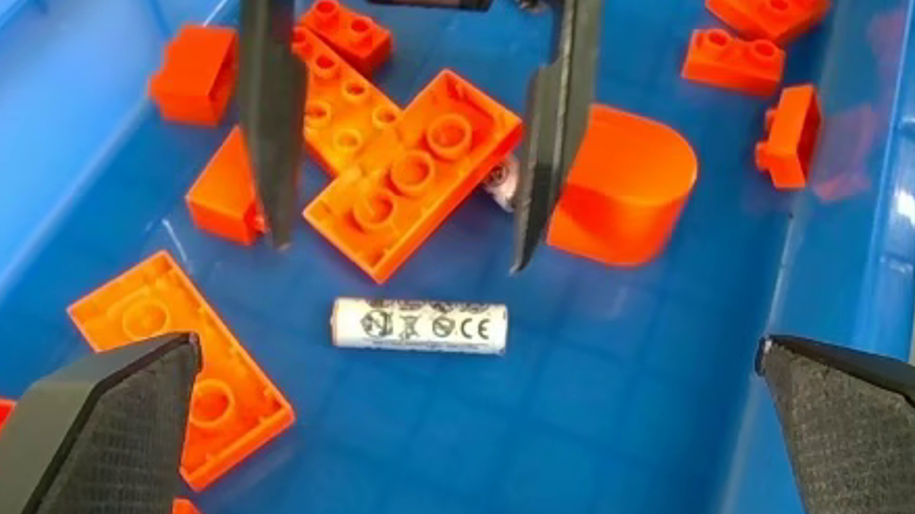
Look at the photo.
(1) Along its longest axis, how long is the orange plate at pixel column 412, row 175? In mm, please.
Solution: 60 millimetres
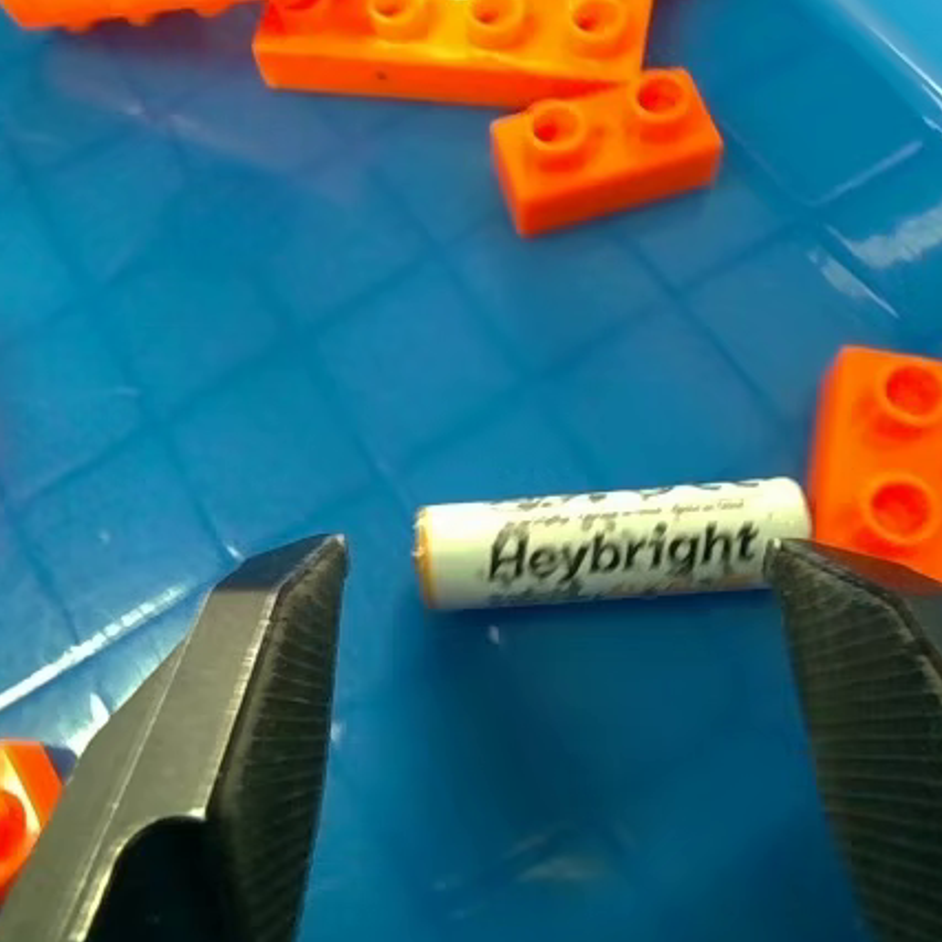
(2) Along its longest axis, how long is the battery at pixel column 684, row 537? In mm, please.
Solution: 50 millimetres
